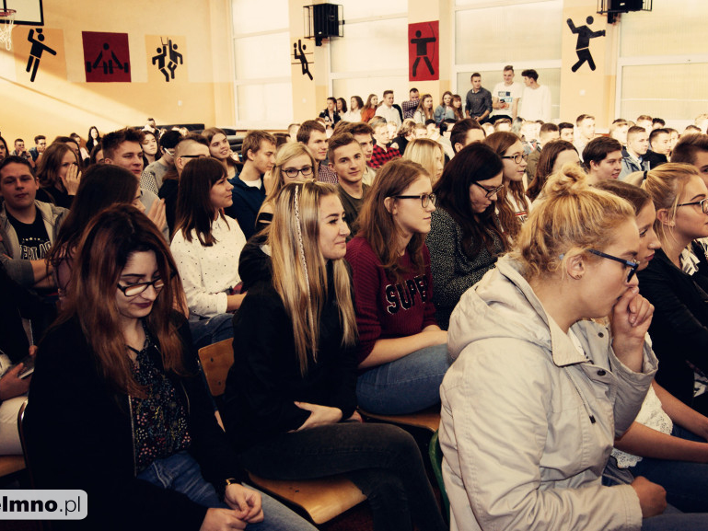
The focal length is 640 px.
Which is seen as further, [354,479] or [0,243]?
[0,243]

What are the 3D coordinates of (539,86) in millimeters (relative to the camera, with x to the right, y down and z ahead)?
(2982, -2890, 10166)

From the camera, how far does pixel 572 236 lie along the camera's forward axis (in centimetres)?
135

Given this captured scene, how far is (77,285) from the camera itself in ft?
5.03

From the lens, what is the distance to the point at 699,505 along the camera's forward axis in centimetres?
161

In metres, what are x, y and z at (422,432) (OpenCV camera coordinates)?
(0.26, 0.63, 2.40)

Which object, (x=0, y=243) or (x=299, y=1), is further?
(x=299, y=1)

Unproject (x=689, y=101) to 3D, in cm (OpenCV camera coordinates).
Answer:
(497, -243, 929)

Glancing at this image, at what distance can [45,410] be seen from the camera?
56.2 inches

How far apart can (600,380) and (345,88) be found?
13.2 meters

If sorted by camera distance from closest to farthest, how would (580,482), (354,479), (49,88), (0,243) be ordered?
(580,482) → (354,479) → (0,243) → (49,88)

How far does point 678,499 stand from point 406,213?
1.27m

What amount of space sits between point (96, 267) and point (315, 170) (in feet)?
7.12

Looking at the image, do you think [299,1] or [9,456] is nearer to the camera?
[9,456]

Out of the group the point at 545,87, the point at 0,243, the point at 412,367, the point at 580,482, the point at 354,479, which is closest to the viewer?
the point at 580,482

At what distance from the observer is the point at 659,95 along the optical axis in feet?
31.3

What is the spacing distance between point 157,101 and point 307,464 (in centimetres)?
1502

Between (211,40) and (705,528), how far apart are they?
16548mm

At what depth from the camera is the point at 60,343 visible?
1.46 meters

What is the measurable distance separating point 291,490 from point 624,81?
9.82m

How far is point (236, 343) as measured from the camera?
178 cm

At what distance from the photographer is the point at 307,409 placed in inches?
71.6

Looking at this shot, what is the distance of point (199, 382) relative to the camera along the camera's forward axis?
5.71 feet
